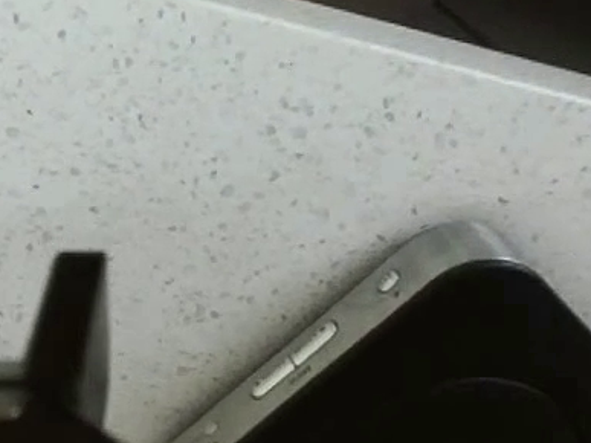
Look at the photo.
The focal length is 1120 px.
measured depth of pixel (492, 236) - 16.5 in
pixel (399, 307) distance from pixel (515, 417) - 2.9 in
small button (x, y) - (388, 280)
